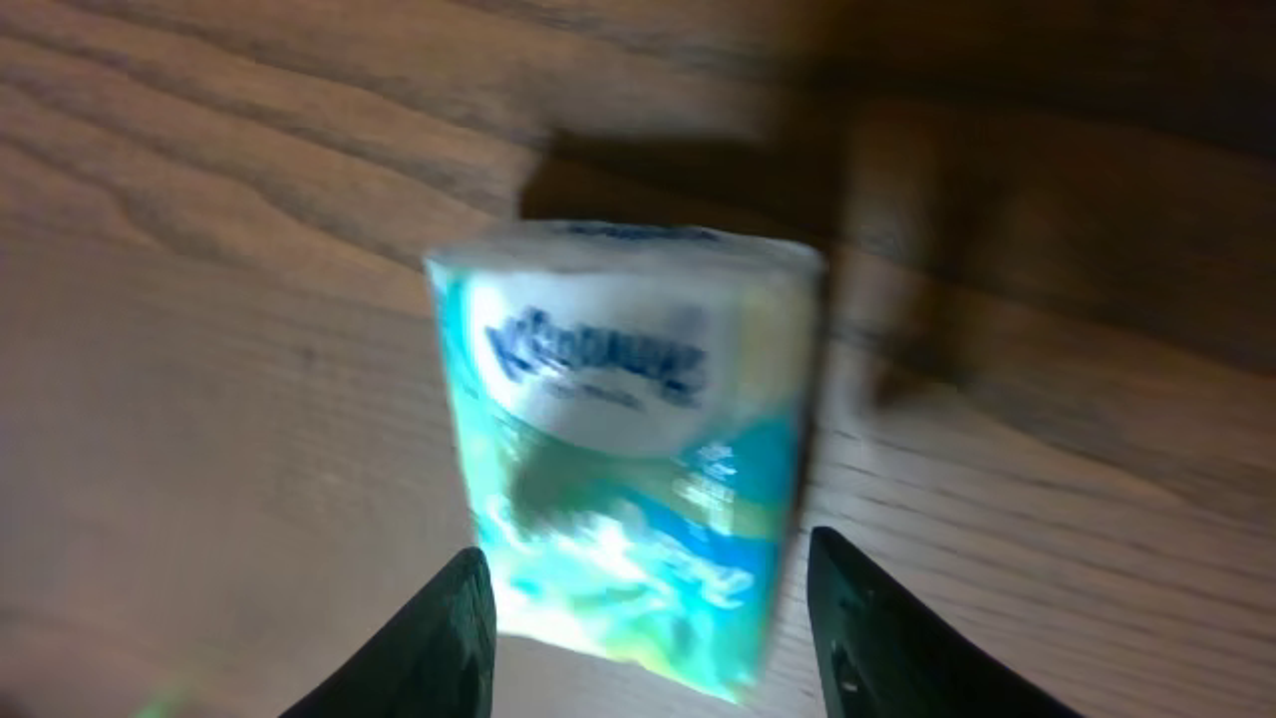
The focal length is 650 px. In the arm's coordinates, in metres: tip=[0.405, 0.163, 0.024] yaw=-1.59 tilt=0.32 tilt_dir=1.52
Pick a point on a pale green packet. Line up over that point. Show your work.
Pale green packet: pixel (627, 332)
Spot straight below the gripper: (634, 585)
Error right in the image ≈ -0.002 m
Error up in the image ≈ 0.041 m
Image right, in the arm's axes = (cos(yaw), sin(yaw)) = (cos(-1.59), sin(-1.59)) = (-0.019, -1.000)
Image up, in the arm's axes = (-sin(yaw), cos(yaw)) = (1.000, -0.019)
Move = error right * image right + error up * image up = -0.002 * (-0.019, -1.000) + 0.041 * (1.000, -0.019) = (0.041, 0.001) m
New position = tip + move = (0.405, 0.163) + (0.041, 0.001) = (0.446, 0.164) m
Length of the move = sqrt(0.041^2 + 0.001^2) = 0.041 m
Lined up already (within 0.02 m)? 0.041 >= 0.02, so no
